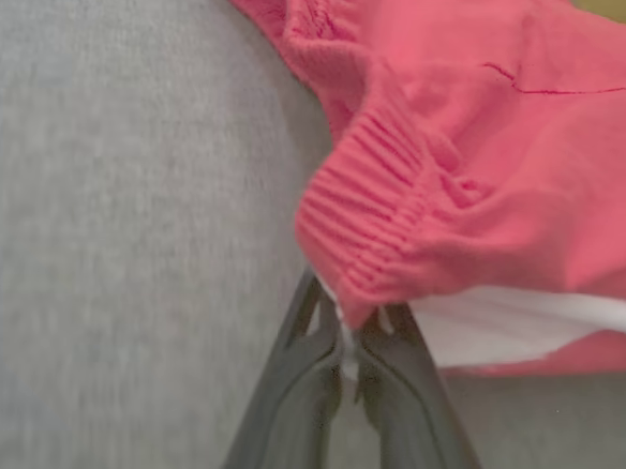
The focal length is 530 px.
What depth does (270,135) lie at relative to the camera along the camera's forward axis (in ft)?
0.543

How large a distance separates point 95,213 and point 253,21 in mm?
105

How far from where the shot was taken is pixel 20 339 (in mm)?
110

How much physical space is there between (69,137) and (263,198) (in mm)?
53

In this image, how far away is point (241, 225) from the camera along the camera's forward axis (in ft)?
0.468

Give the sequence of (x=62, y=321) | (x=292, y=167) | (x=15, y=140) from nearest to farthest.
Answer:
(x=62, y=321), (x=15, y=140), (x=292, y=167)

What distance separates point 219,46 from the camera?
184 mm

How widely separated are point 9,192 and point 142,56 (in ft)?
0.213

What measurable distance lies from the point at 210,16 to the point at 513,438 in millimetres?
172

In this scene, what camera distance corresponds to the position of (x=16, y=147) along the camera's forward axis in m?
0.135

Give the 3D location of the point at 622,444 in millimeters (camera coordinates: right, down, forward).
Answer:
(89, 61, 145)

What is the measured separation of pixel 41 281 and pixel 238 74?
0.309ft

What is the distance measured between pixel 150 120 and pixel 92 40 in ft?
0.125

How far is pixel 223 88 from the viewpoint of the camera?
171 mm

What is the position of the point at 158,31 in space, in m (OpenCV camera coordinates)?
(-0.052, -0.069, 0.178)

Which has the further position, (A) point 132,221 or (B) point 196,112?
(B) point 196,112

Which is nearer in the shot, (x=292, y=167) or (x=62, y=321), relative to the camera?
(x=62, y=321)

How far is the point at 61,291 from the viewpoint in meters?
0.118

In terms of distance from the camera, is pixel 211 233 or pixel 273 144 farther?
pixel 273 144

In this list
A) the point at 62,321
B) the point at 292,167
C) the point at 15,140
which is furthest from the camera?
the point at 292,167

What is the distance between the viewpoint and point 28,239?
0.122 metres

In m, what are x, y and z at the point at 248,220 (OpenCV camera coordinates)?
(-0.018, -0.004, 0.145)

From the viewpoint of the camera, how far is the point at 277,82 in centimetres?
18.1
